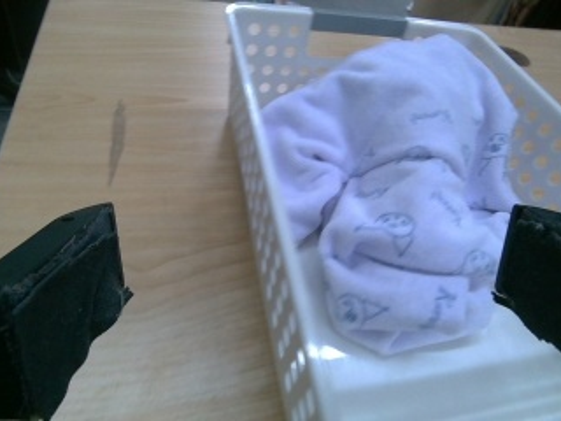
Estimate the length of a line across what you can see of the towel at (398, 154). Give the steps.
Actual size ≈ 19.2 cm
Endpoints: (371, 49), (447, 339)
Apparent size = √((447 − 371)² + (339 − 49)²) = 300 px
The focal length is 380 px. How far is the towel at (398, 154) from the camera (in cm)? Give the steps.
Distance = focal length × actual size / apparent size = 380 × 19.2 / 300 = 24.3 cm
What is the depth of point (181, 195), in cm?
25.6
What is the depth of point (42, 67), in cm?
32.1
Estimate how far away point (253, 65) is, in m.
0.29
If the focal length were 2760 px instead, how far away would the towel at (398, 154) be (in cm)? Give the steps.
Distance = focal length × actual size / apparent size = 2760 × 19.2 / 300 = 176.6 cm
